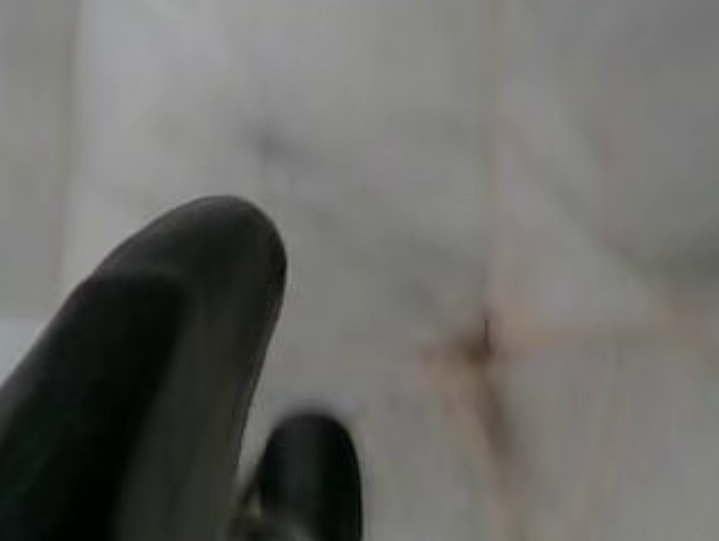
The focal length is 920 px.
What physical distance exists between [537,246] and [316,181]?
0.162m

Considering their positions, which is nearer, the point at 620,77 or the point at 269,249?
the point at 269,249

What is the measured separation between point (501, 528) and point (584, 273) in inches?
7.13

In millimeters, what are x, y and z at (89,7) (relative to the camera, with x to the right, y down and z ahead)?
(-200, -195, 676)

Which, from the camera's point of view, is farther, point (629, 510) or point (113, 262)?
point (629, 510)

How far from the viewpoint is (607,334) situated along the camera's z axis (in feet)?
2.038

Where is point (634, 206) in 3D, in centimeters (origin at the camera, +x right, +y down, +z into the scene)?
(19.0, -4.4, 62.1)

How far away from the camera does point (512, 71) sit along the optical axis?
2.072ft

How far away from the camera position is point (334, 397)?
2.105 ft

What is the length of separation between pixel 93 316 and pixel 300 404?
580 millimetres

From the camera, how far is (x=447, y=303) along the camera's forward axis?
63.5 centimetres

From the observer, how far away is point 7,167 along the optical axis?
68.1cm

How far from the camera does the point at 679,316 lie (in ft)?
2.020

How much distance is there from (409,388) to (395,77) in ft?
0.716

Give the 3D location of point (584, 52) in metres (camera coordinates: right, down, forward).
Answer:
(0.159, -0.152, 0.626)

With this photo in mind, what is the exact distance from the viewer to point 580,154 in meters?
0.626

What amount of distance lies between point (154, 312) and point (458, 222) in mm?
573

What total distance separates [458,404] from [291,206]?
181 mm

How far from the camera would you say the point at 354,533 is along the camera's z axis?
630 mm

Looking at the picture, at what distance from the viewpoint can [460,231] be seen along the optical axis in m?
0.635
